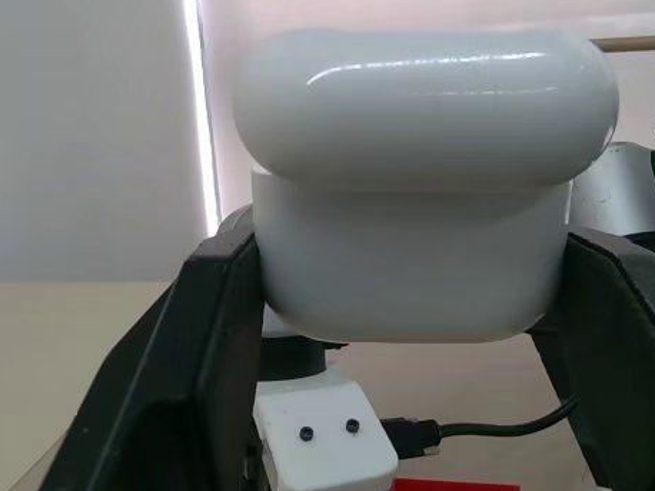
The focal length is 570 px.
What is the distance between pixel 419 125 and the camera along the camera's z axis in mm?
69

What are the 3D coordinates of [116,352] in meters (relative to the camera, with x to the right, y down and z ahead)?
(-0.024, 0.012, 0.067)

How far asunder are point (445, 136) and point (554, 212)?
0.025 metres

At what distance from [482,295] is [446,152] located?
28 mm

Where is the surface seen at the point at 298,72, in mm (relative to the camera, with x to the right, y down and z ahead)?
(-4, -22, 70)

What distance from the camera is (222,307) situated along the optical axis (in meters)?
0.073

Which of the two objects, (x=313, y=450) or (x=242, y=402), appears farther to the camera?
(x=313, y=450)

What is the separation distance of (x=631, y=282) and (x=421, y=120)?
0.035 metres

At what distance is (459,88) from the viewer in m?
0.068

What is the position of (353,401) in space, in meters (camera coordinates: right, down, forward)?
(0.011, 0.063, 0.233)

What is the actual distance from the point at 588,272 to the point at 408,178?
0.032 m

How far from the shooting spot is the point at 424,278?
88 mm

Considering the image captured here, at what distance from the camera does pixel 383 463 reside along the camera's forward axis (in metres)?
0.212

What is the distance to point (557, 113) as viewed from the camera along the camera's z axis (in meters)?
0.067

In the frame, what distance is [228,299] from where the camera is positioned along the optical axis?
2.98 inches

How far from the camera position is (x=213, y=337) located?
68mm

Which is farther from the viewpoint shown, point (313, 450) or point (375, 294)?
point (313, 450)

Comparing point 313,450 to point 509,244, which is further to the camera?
point 313,450

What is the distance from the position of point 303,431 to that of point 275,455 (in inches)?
0.56

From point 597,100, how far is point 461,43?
0.019 meters

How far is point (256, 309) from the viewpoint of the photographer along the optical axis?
9.5 centimetres
